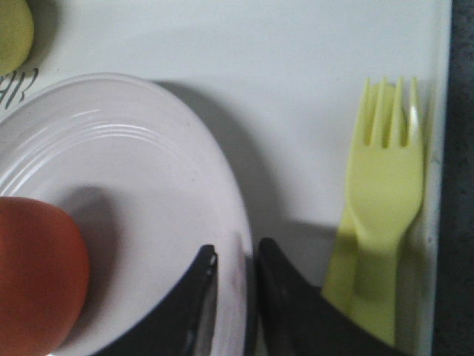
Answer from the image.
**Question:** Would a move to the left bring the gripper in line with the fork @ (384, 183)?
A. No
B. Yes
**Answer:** A.

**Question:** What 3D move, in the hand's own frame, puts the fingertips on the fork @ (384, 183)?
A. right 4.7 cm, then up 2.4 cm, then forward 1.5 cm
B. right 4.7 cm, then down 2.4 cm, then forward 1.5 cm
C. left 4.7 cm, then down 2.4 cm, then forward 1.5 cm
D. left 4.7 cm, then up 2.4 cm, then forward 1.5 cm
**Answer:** A.

